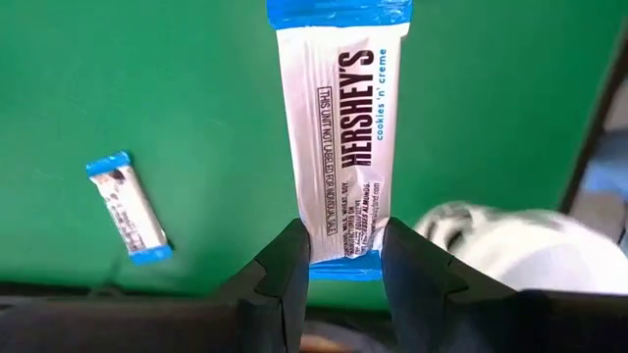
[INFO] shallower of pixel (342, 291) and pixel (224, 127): Pixel (224, 127).
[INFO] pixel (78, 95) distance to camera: 23.5 centimetres.
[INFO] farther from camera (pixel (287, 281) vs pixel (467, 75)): Pixel (467, 75).
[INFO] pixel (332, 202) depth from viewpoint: 9.2 centimetres.
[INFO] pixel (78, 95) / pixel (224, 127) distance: 10.7 centimetres.
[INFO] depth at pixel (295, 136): 8.3 centimetres.
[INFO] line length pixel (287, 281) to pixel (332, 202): 3.3 centimetres.
